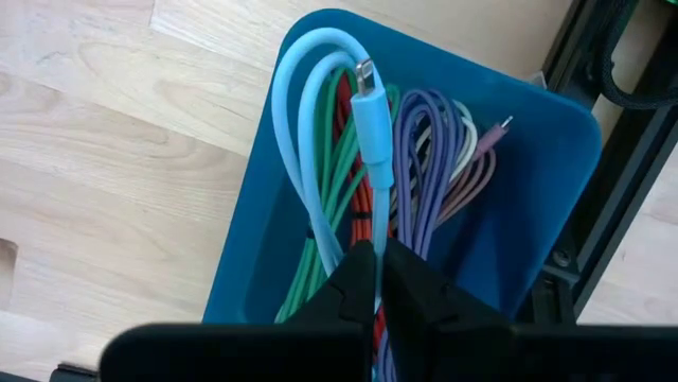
What is the distance between the camera and point (507, 53)? Reply in plain English.
Answer: The distance from the camera to point (507, 53) is 19.7 cm.
Give me the depth of the blue bin at (531, 213). Reply in plain English. If it isn't there, say "skip".
Answer: The blue bin at (531, 213) is at a depth of 16.0 cm.
Estimate how far from the lens point (559, 61) is. Reply in plain English.
Answer: The camera sees point (559, 61) at a depth of 18.1 cm.
